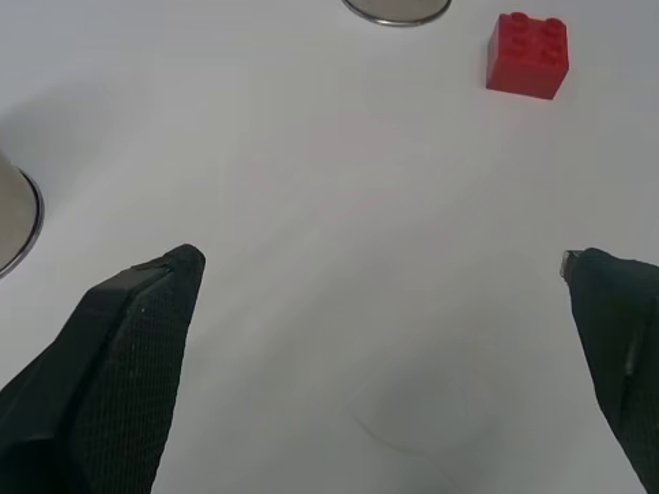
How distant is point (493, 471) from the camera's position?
0.15 m

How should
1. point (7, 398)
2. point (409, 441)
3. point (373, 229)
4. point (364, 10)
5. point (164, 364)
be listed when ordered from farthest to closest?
point (364, 10) → point (373, 229) → point (409, 441) → point (164, 364) → point (7, 398)

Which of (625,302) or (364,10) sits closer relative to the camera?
(625,302)

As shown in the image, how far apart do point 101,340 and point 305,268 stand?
0.439 feet

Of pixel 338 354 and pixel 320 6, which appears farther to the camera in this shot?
pixel 320 6

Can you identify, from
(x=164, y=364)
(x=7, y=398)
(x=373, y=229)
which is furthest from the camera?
(x=373, y=229)

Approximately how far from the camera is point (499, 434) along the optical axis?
0.514 ft

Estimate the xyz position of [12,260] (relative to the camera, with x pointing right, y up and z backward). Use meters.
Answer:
(-0.118, -0.005, -0.201)

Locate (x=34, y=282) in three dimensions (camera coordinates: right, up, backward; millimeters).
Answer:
(-109, -13, -200)

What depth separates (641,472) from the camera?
0.08m

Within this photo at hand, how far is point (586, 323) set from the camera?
0.09 m

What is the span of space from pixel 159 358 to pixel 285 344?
4.09 inches

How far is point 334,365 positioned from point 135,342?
0.374 ft

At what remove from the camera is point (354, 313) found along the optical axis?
18.9 centimetres

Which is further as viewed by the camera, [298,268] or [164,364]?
[298,268]

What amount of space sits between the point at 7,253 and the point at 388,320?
14.2cm

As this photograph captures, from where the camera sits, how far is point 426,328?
182 mm

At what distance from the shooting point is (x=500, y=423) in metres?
0.16

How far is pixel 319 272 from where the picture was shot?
198 mm

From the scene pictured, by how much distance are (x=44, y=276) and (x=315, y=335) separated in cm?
10.5

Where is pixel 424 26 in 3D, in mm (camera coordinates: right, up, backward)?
(49, 114, -270)

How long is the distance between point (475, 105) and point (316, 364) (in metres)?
0.14

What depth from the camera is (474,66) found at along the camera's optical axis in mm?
256
